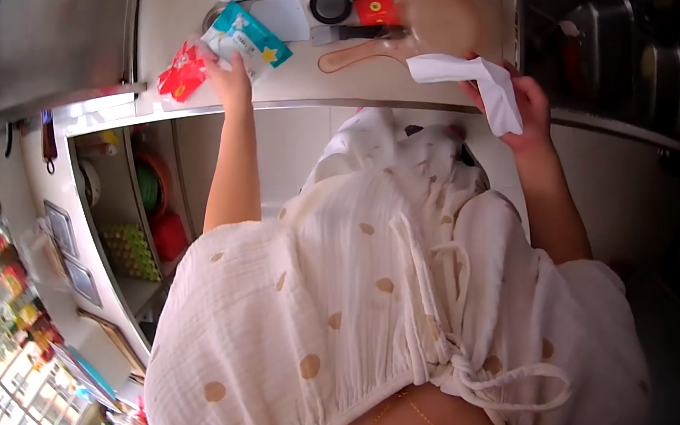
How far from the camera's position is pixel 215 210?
0.357 metres

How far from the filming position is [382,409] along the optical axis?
13.4 centimetres

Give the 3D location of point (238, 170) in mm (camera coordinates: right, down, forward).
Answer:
(-134, -55, 366)

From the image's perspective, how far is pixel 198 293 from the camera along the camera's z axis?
0.666 ft

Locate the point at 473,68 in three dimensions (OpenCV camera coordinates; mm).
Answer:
(137, -148, 253)

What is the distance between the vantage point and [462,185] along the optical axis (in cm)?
39.3

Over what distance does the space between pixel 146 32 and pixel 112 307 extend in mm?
905

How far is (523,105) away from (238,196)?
36.8cm

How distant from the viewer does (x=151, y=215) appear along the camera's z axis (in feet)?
3.677

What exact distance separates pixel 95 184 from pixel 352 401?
1.250 meters

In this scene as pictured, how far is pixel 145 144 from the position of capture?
3.450 feet

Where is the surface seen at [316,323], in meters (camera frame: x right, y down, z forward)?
(-0.016, 0.072, 0.179)

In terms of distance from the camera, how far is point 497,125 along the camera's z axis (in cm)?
28.2

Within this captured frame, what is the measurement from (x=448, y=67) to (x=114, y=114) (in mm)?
1113

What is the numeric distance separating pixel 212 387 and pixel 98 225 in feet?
4.142

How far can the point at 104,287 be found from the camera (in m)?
0.770

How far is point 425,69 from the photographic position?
28.8 cm
